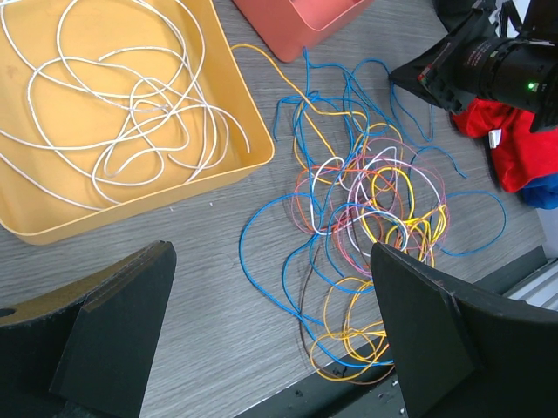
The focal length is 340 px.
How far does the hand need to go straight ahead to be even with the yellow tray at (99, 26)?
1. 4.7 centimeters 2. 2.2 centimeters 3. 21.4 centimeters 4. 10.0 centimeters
3

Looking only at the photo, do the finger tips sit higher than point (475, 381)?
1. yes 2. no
1

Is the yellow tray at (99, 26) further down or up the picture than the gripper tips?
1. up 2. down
1

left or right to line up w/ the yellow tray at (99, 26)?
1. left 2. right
1

